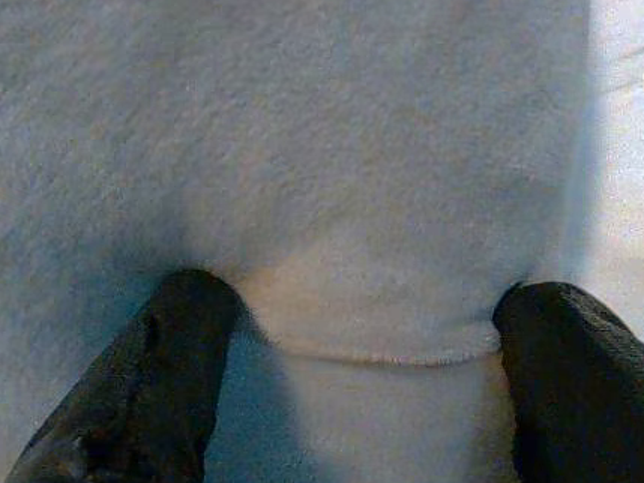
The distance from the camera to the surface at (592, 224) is 103 mm.
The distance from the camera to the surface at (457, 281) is 93 mm.
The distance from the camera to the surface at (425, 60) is 85 mm.
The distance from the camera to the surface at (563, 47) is 93 mm.
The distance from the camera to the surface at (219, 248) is 90 mm.
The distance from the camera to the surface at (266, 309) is 96 mm.
